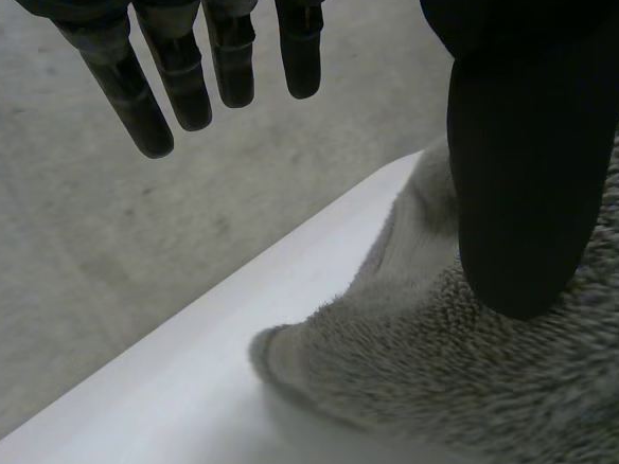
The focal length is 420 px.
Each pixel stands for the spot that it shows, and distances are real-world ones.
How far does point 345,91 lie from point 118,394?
0.710 m

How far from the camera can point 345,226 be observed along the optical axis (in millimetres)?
646

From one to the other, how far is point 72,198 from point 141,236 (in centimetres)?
9.6

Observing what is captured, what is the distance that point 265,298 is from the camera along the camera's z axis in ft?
1.612

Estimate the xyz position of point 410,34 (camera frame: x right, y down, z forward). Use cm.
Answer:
(26.4, -51.6, 108.1)

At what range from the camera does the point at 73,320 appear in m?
0.501

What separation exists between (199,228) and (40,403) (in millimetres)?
291

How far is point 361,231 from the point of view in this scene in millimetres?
601

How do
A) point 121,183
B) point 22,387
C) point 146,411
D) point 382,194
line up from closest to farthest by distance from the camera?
point 146,411 → point 22,387 → point 121,183 → point 382,194

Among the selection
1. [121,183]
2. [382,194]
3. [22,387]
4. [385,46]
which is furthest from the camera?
[385,46]

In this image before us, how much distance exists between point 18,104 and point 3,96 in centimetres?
1.6

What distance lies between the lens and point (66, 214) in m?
0.515

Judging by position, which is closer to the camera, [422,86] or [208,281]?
[208,281]

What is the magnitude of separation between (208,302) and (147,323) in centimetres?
8.5

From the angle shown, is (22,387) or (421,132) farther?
(421,132)

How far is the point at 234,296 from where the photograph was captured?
53.8cm

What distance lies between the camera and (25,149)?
0.498 m

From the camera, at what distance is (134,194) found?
0.571m

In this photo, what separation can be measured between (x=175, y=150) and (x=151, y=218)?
111 millimetres

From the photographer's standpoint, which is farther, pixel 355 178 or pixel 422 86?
pixel 422 86

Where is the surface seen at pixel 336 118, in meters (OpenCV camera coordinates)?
(0.055, -0.234, 0.854)

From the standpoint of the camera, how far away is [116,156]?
0.564 m

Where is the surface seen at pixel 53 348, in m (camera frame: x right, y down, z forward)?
(-0.300, 0.136, 0.484)
